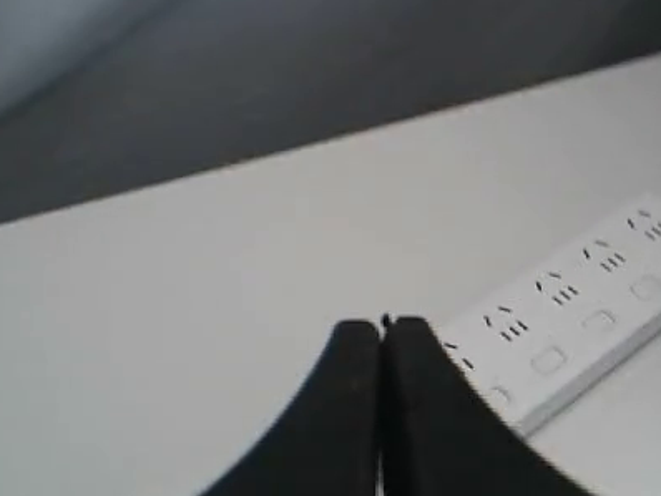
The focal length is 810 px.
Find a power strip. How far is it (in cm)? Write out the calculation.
Position in the image: (572, 317)
Edge pixels: (553, 255), (629, 354)
Apparent size = sqrt((629 - 553)**2 + (354 - 255)**2) = 125 px
True size ~ 7.4 cm
Depth = focal length * true size / apparent size = 810 * 7.4 / 125 = 48.0 cm
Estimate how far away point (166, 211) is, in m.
0.602
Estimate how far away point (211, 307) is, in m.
0.529
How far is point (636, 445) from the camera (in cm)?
44.8
